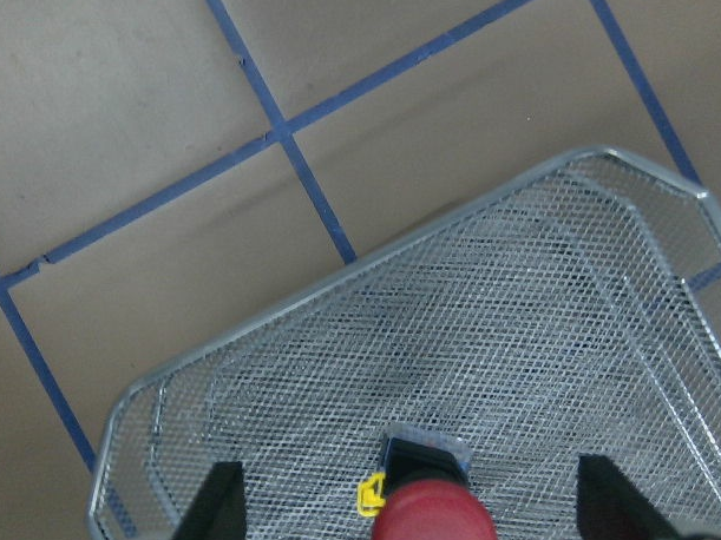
(1) How distant is the surface at (x=283, y=106) from the surface at (x=96, y=197)? I need it in centimeters.
Solution: ~15.2 cm.
(2) How far does the camera sit from the surface at (x=668, y=170)? I need it in centimeters.
Solution: ~38.3 cm.
(3) I'd like the distance from the camera to the surface at (x=677, y=39). I need it in centimeters.
Solution: ~38.1 cm.
(4) What's the depth to the surface at (x=183, y=331)? I need it in centimeters.
Solution: ~40.1 cm.
(5) Is it more than 90 cm from the camera to the surface at (x=13, y=487)? Write 1 for yes and 0 for no.
Solution: 0
